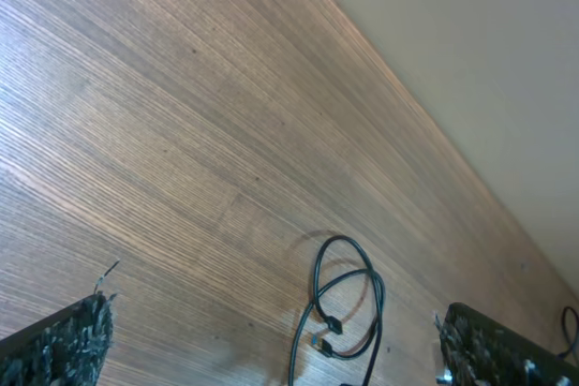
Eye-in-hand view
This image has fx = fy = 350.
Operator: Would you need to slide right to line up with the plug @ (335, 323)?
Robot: yes
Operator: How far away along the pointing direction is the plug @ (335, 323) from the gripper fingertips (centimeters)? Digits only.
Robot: 23.6
